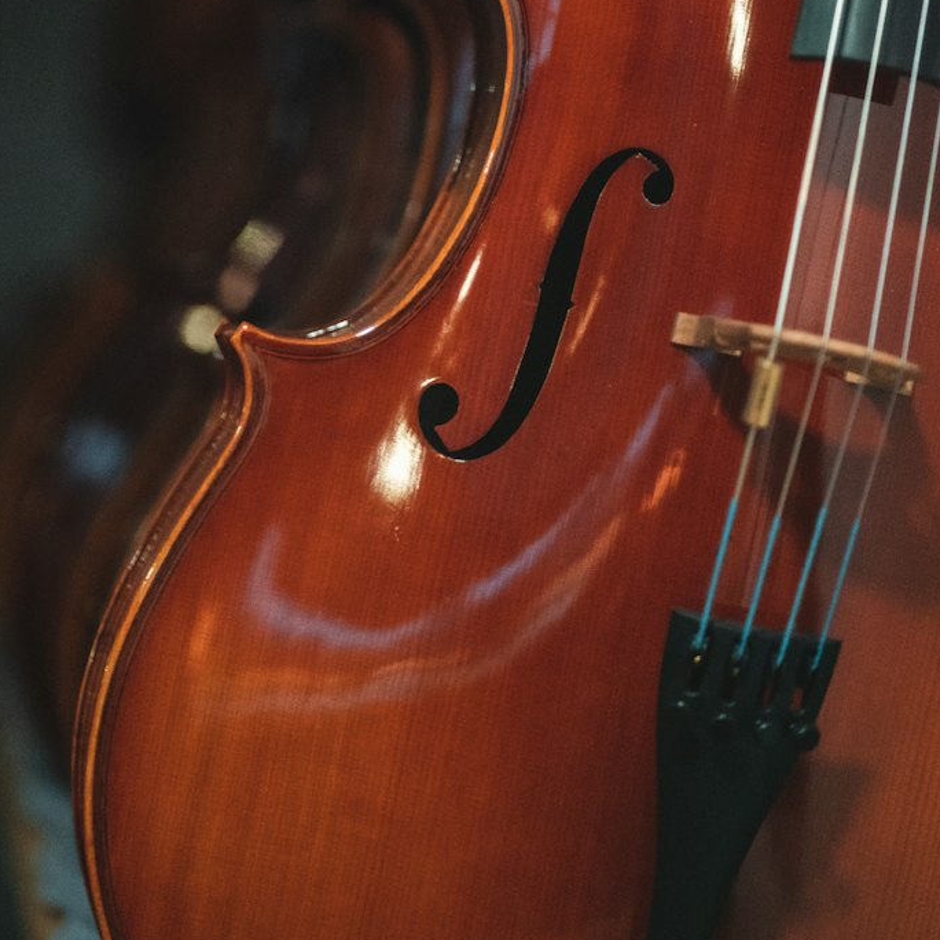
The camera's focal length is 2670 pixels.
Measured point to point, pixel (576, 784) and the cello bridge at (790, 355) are 6.7 inches apart.
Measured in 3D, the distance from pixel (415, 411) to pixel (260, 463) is 2.3 inches.
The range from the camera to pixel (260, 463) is 37.4 inches.
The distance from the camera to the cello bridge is 37.6 inches.
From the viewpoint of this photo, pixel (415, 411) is 37.6 inches away.
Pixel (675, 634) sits 36.8 inches from the camera.
